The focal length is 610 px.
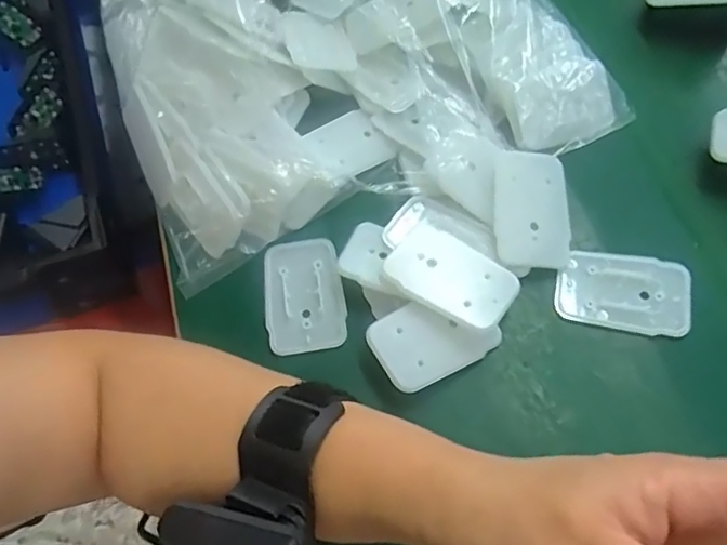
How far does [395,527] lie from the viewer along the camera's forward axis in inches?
8.62

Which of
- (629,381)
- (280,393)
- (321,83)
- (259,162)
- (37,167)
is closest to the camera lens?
(280,393)

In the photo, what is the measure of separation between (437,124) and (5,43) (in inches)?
21.71

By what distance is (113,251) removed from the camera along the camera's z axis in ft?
1.561

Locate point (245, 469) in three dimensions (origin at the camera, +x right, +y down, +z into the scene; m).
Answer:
(-0.048, 0.080, 0.247)

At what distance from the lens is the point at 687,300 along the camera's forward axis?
328mm

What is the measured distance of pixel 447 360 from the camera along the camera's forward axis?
1.049 feet

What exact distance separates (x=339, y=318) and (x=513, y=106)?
6.32 inches

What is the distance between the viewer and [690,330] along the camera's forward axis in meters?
0.323

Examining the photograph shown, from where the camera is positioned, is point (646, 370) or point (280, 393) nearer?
point (280, 393)

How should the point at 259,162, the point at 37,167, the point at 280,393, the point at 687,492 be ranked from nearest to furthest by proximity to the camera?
1. the point at 687,492
2. the point at 280,393
3. the point at 259,162
4. the point at 37,167

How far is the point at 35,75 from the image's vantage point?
1.993 ft

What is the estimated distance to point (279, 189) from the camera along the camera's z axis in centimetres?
35.3

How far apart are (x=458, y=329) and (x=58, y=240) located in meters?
0.389

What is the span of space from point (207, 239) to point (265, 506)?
0.575 feet

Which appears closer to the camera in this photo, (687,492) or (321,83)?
(687,492)

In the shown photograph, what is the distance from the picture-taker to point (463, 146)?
1.150 feet

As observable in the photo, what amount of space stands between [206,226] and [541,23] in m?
0.243

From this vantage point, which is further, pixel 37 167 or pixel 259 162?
pixel 37 167

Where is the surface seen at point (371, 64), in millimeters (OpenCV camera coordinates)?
(5, -134, 392)

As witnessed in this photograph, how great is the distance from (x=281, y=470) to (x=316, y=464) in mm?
16

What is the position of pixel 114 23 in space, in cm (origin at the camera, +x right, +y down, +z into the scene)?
(-16.7, -16.7, 40.9)

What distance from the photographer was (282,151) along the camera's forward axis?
0.347 m
